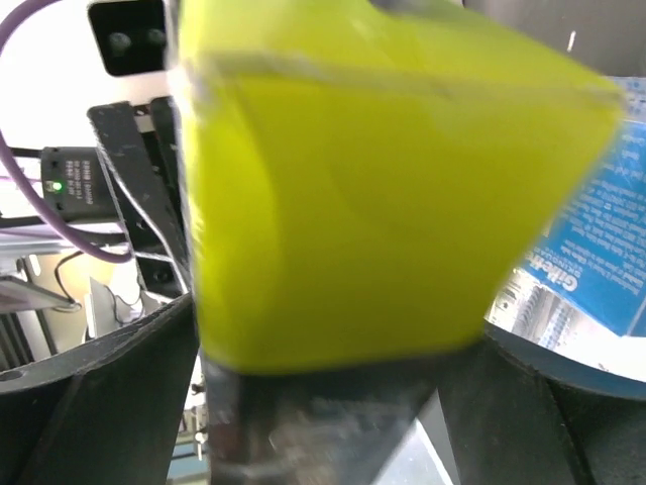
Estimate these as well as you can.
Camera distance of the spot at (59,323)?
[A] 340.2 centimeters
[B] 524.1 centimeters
A
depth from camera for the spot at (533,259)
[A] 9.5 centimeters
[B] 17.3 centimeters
B
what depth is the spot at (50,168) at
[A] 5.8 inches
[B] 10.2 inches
B
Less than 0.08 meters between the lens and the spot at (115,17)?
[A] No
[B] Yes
A
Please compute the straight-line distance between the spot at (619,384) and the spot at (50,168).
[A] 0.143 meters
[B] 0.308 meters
B
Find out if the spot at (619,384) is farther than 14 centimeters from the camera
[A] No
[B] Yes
A
